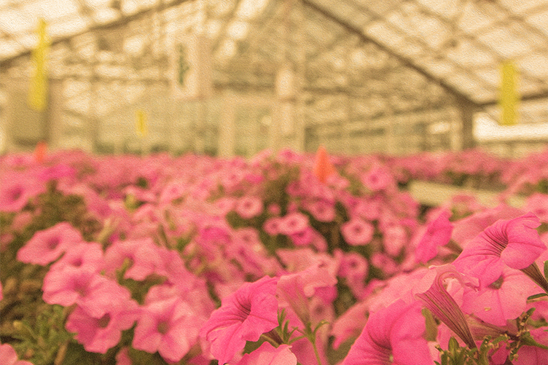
**dist the yellow sticky trap near (39, 71) to the pink flower in foreground near (501, 248) in cm? Digits only.**
118.7

**Which is closer: the yellow sticky trap near (39, 71), the green leaf near (430, 325)?**
green leaf

**What's the depth of the pink flower in foreground near (501, 248) in this frame in cm? Digits only.**
38.7

**depth from camera for the orange marker stake near (323, 165)
[cm] Digits only.**
88.0

**Length of the straight line joining the green leaf near (430, 325) and the orange marker stake near (323, 165) in cm? Digits only.**
51.5

